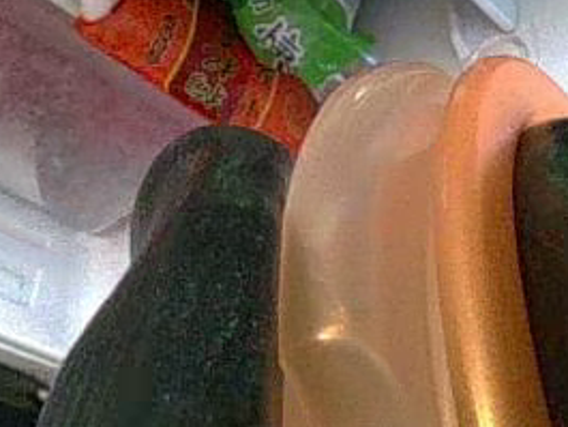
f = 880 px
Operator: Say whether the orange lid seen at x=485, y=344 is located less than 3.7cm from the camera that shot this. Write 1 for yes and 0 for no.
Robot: 0
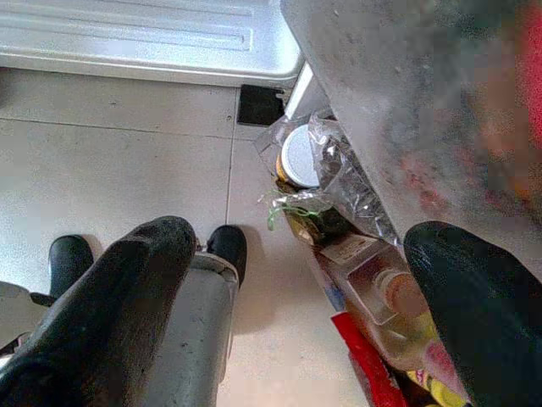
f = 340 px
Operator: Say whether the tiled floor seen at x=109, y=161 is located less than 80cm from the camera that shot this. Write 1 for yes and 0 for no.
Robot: 1
